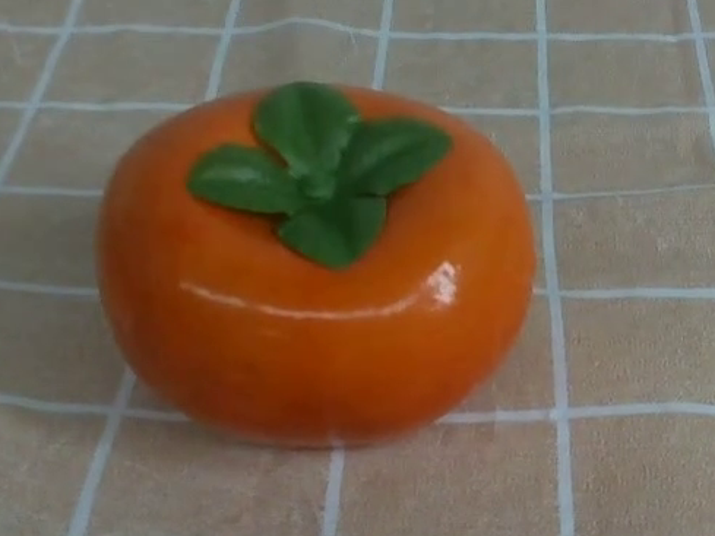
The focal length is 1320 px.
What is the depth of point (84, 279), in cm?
32.6
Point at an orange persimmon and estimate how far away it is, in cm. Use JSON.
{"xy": [313, 268], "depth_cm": 25.0}
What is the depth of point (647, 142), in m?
0.372
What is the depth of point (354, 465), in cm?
28.2
